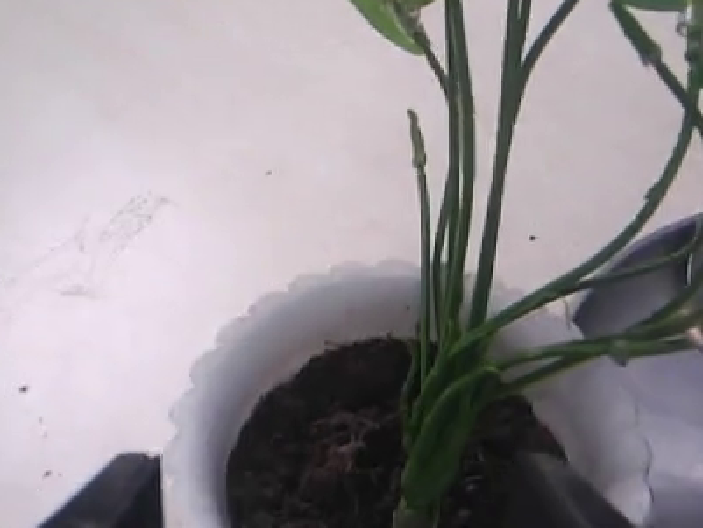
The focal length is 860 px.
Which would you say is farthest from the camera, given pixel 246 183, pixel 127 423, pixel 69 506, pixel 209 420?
pixel 246 183

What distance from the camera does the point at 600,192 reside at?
417 mm

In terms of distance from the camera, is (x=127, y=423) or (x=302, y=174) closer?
(x=127, y=423)

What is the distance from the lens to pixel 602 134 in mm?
443

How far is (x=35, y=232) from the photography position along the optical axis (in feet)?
1.339

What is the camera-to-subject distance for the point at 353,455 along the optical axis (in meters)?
0.261

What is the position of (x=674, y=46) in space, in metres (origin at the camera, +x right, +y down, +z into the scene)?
(0.178, -0.120, 0.486)

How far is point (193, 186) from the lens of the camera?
42.8cm

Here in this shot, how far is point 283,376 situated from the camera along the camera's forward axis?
0.264 meters

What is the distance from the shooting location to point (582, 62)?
0.479 m

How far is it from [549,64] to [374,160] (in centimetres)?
12.0

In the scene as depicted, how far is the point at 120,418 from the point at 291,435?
4.17 inches

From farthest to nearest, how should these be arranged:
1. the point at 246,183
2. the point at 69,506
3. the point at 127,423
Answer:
1. the point at 246,183
2. the point at 127,423
3. the point at 69,506

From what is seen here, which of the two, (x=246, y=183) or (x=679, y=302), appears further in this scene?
(x=246, y=183)

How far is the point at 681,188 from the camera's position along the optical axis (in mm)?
418

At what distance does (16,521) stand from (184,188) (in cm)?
18.1

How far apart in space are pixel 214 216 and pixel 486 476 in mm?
208

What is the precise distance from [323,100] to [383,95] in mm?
32

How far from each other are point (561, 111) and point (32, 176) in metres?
0.272

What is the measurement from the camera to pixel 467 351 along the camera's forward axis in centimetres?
23.1

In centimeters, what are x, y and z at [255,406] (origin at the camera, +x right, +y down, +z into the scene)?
(-2.9, 4.3, 25.7)

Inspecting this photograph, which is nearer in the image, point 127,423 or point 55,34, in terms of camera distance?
point 127,423

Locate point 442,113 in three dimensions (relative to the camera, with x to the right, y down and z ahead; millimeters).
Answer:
(48, -79, 458)
